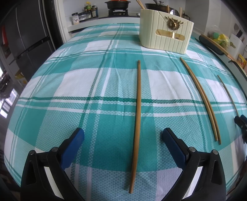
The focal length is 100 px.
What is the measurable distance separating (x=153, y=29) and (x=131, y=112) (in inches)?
9.01

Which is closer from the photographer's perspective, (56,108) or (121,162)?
(121,162)

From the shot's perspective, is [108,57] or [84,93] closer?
[84,93]

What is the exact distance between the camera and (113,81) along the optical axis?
6.17 inches

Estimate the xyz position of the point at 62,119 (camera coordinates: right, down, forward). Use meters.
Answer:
(-0.087, 0.025, 0.117)

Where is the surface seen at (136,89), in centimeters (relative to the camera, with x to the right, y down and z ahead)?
(2.1, -1.9, 14.6)

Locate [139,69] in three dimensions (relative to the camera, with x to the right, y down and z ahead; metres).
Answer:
(0.032, -0.062, 0.172)

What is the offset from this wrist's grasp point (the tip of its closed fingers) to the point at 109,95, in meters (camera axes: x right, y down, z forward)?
(-0.020, -0.046, 0.011)

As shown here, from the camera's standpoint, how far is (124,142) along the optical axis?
101 mm

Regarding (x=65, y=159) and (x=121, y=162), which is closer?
(x=65, y=159)

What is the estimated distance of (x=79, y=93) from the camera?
0.144 meters

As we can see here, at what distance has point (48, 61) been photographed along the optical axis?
0.234 m

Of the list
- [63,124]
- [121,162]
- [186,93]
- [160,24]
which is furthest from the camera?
[160,24]

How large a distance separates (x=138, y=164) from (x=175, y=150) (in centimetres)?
4.2

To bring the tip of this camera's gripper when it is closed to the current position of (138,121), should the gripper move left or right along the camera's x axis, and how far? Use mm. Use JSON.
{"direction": "right", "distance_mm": 19}

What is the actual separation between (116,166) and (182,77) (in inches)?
7.68

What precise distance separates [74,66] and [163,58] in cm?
21.8

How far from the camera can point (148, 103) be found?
0.431 feet

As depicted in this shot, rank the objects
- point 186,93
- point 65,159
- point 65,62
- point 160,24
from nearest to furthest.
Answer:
point 65,159
point 186,93
point 160,24
point 65,62

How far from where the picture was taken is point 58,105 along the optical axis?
0.132m

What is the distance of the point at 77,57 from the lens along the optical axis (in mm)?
222

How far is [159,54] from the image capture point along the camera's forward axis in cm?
21.9

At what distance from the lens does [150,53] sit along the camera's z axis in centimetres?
22.0

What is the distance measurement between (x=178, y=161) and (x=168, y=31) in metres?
0.286

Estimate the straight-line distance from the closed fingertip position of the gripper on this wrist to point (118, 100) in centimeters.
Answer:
3.8

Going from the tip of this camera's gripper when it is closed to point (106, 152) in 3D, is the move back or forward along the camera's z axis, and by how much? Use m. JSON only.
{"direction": "back", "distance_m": 0.036}

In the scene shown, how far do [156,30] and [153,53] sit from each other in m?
0.073
